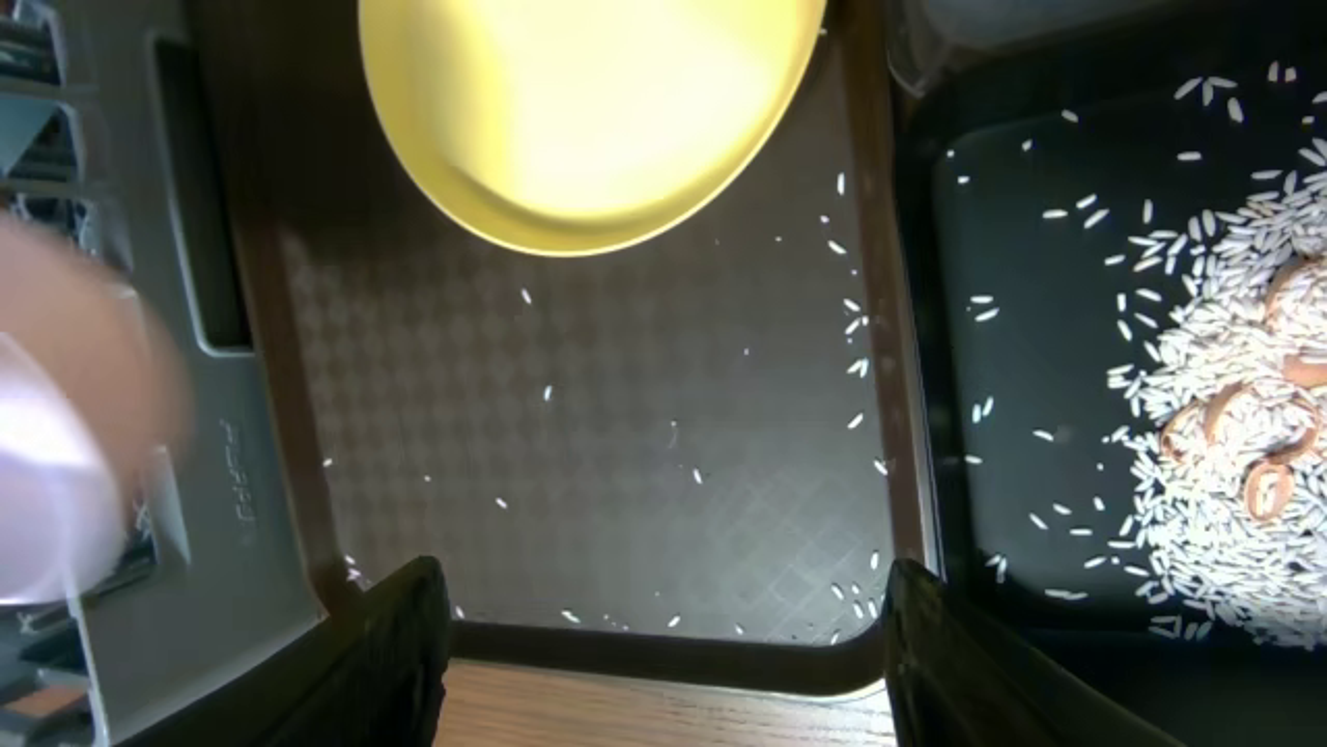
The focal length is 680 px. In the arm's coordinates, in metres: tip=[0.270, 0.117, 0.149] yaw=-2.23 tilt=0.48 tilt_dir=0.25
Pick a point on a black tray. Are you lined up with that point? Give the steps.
Black tray: pixel (983, 247)
Where the gripper would land: (827, 414)
Offset right in the picture ≈ 0.047 m
Offset up in the picture ≈ 0.058 m
Picture right, in the arm's axes = (cos(yaw), sin(yaw)) = (cos(-2.23), sin(-2.23)) = (-0.612, -0.790)
Picture up, in the arm's axes = (-sin(yaw), cos(yaw)) = (0.790, -0.612)
Move = offset right × picture right + offset up × picture up = 0.047 × (-0.612, -0.790) + 0.058 × (0.790, -0.612) = (0.017, -0.073) m
Target = tip + move = (0.270, 0.117) + (0.017, -0.073) = (0.287, 0.044) m
Distance to move = √(0.017² + (-0.073)²) = 0.075 m
Lined up (within 0.02 m)? 0.075 ≥ 0.02, so no
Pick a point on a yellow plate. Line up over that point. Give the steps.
Yellow plate: pixel (577, 113)
Where the gripper would land: (827, 414)
Offset right in the picture ≈ -0.098 m
Offset up in the picture ≈ 0.109 m
Picture right, in the arm's axes = (cos(yaw), sin(yaw)) = (cos(-2.23), sin(-2.23)) = (-0.612, -0.790)
Picture up, in the arm's axes = (-sin(yaw), cos(yaw)) = (0.790, -0.612)
Move = offset right × picture right + offset up × picture up = -0.098 × (-0.612, -0.790) + 0.109 × (0.790, -0.612) = (0.146, 0.011) m
Target = tip + move = (0.270, 0.117) + (0.146, 0.011) = (0.416, 0.128) m
Distance to move = √(0.146² + 0.011²) = 0.146 m
Lined up already (within 0.02 m)? 0.146 ≥ 0.02, so no
